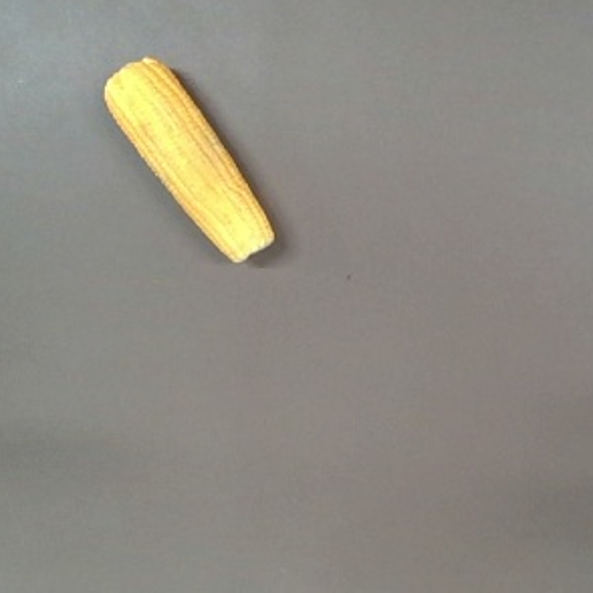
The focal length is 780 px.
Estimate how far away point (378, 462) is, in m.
0.618
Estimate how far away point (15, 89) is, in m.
0.571
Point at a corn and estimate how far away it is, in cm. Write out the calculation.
Pixel: (162, 122)
Edge pixels: (123, 67), (254, 251)
Size in pixels = √((254 − 123)² + (251 − 67)²) = 226 px
Actual size ≈ 15.2 cm
Depth = focal length × actual size / size in pixels = 780 × 15.2 / 226 = 52.5 cm
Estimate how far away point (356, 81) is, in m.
0.562
